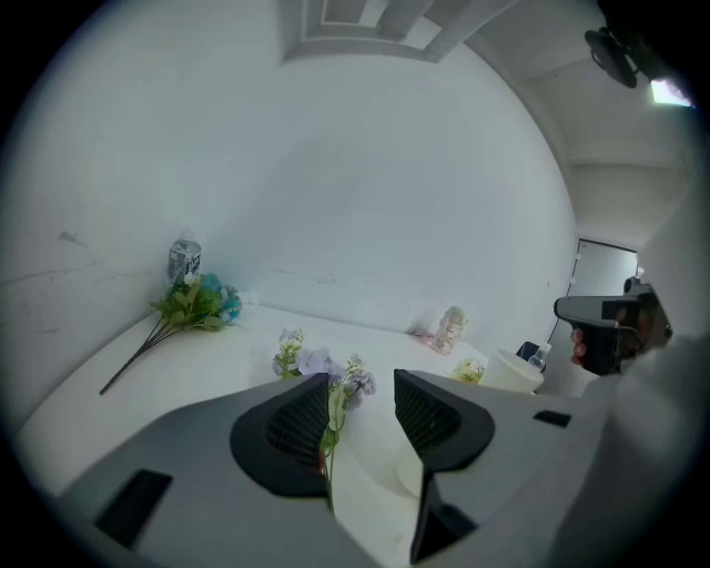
**Question:** The spot at (x=407, y=135) and the spot at (x=476, y=173): which one is nearer to the camera?
**Answer:** The spot at (x=407, y=135).

**Question:** checking depth order, the spot at (x=353, y=414) or the spot at (x=498, y=176) nearer the camera?
**Answer:** The spot at (x=353, y=414).

**Question:** Which has the lower depth value, the spot at (x=501, y=298) or the spot at (x=456, y=327)?
**Answer:** The spot at (x=456, y=327).

**Question:** Determine whether the spot at (x=407, y=320) is positioned at a distance of less than 40 inches from the camera. Yes or no?
**Answer:** Yes.

**Question:** Checking: how far is the spot at (x=407, y=320) from the spot at (x=407, y=135)? In inches, please.
**Answer:** Roughly 27.5 inches.

**Question:** What's the 3D distance the spot at (x=353, y=414) to the spot at (x=456, y=327)? In inches, please.
**Answer:** Roughly 19.0 inches.

